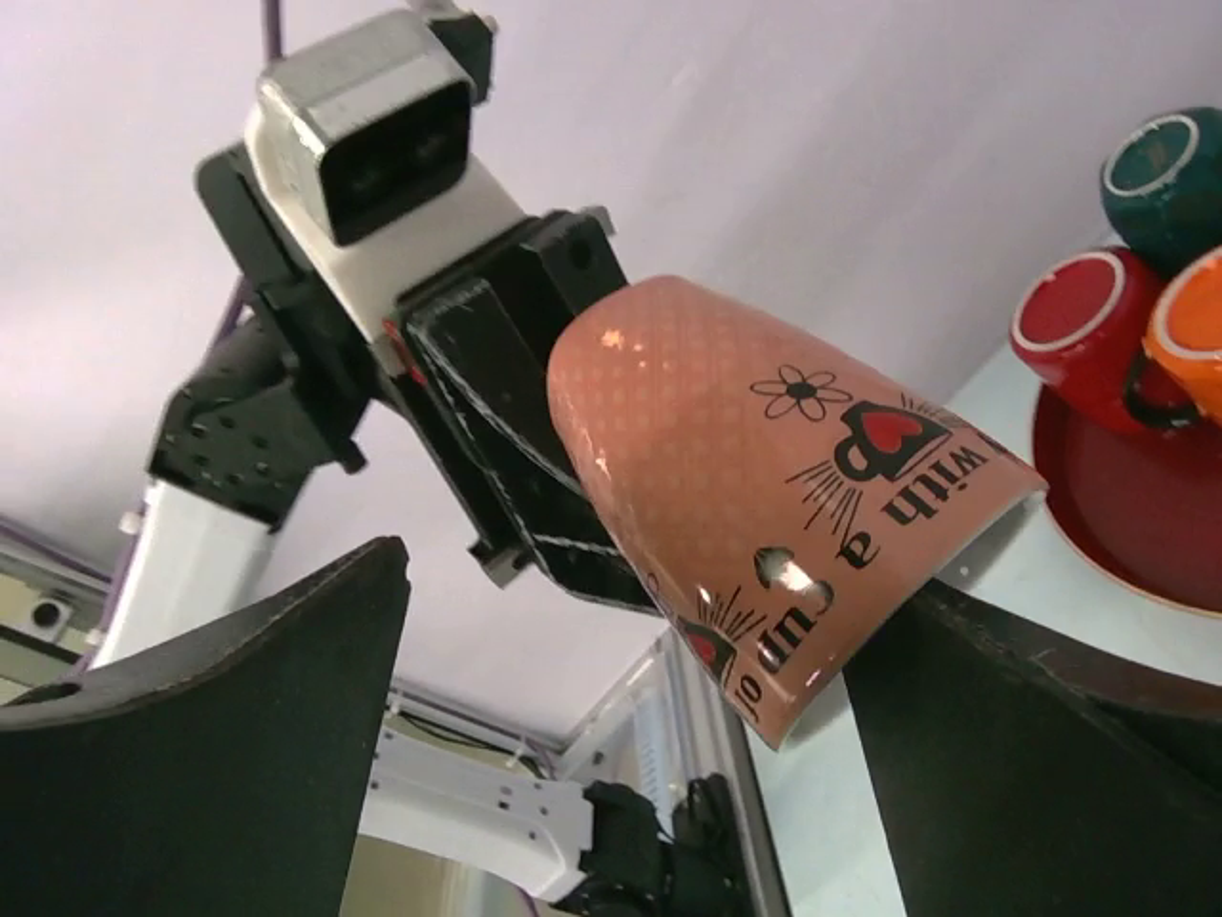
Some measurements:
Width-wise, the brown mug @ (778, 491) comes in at 2 inches.
